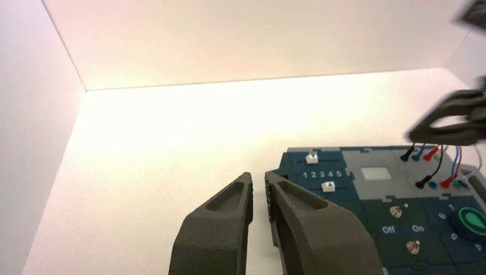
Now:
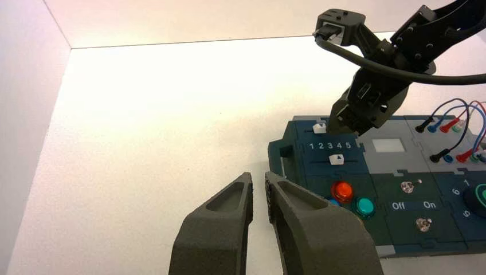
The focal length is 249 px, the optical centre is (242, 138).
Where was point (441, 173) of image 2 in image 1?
[427, 199]
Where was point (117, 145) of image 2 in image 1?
[124, 177]
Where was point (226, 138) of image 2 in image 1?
[226, 170]
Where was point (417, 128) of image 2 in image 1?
[402, 157]
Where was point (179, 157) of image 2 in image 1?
[182, 188]
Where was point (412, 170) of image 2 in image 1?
[399, 196]
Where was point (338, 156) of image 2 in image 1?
[330, 184]
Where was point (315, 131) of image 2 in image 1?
[308, 161]
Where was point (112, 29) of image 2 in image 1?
[124, 73]
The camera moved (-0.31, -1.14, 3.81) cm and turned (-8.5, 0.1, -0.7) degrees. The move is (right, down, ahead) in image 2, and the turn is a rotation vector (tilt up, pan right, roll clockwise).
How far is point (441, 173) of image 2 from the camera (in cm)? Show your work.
Same point in image 1: (427, 199)
Lens distortion: small
Corrected for the turn = (427, 199) rotated by (8.5, -0.1, 0.7) degrees = (421, 163)
Parallax in x = 421 - 441 = -20 px
Pixels from centre = 421 - 242 = 179 px
Depth = (focal length * move right - pixels from centre * move ahead) / parallax = (249 * (-0.31) - 179 * 3.81) / (-20) = (-77.19 - 681.99) / (-20) = -759.18 / (-20) = 38.0 cm
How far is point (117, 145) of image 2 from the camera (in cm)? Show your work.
Same point in image 1: (124, 177)
Lens distortion: small
Corrected for the turn = (124, 177) rotated by (8.5, -0.1, 0.7) degrees = (125, 138)
Parallax in x = 125 - 117 = 8 px, too small to triangulate
Estimated depth ≈ 46.9 cm
